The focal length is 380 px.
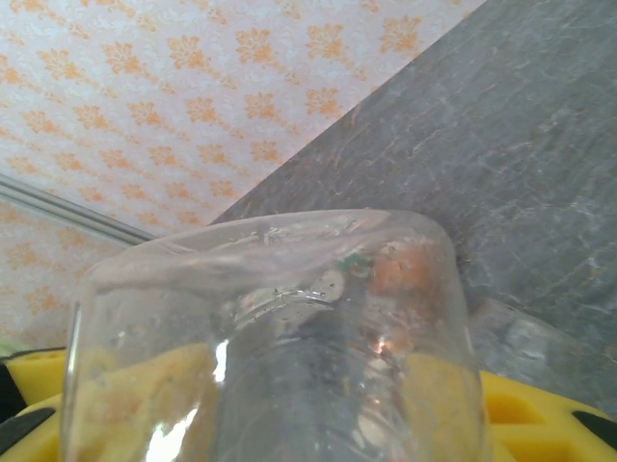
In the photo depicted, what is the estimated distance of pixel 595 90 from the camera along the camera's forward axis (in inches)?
11.42

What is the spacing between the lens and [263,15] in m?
0.46

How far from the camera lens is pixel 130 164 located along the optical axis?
2.272 ft

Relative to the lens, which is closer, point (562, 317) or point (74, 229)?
point (562, 317)

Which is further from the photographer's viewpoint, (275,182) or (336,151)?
(275,182)

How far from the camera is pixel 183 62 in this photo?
518mm

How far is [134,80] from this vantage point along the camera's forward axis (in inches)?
21.47

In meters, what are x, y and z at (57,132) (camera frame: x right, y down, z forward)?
(-0.435, -0.163, 0.637)

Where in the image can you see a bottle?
[280,337]

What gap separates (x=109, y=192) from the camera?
0.76 metres

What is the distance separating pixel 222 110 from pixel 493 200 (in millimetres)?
426

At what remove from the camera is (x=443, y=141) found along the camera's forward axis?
39.0 cm

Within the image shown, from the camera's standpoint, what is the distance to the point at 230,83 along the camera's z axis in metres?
0.54

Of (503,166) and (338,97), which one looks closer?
(503,166)

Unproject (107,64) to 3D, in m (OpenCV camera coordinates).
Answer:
(-0.288, -0.231, 0.525)

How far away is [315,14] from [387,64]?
11.4cm

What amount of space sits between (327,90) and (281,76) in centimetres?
6.9

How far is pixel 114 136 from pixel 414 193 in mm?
521
